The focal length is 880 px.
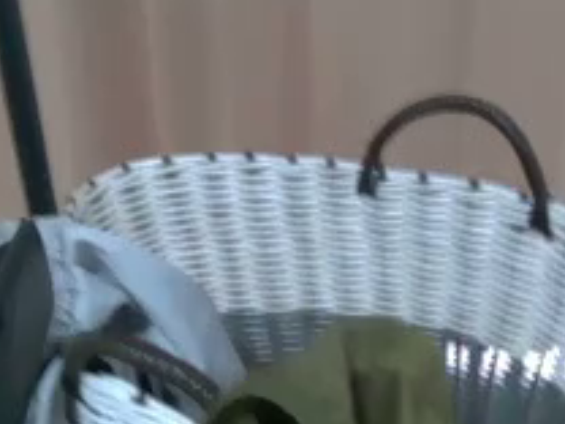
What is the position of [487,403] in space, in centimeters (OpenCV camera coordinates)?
(15.8, 14.8, 66.1)

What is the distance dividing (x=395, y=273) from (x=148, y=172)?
210 millimetres

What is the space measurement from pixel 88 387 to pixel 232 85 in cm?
58.1

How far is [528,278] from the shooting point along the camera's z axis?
607mm

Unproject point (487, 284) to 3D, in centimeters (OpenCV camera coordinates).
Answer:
(14.8, 5.2, 62.5)

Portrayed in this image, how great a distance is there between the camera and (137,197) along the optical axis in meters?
0.713

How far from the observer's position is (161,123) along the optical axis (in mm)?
965

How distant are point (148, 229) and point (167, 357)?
0.314 metres

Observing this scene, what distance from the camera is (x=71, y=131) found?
3.088 ft

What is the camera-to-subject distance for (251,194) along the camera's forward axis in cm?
68.9

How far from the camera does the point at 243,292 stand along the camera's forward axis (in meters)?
0.731

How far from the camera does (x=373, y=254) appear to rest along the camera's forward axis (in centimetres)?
68.3

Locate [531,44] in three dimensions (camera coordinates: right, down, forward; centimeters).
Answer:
(28.2, -18.7, 100.8)

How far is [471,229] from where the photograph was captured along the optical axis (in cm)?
61.8

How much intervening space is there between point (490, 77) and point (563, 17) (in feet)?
0.333

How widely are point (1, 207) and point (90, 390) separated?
1.966ft

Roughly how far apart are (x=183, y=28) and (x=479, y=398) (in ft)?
1.582

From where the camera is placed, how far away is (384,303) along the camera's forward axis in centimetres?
69.8
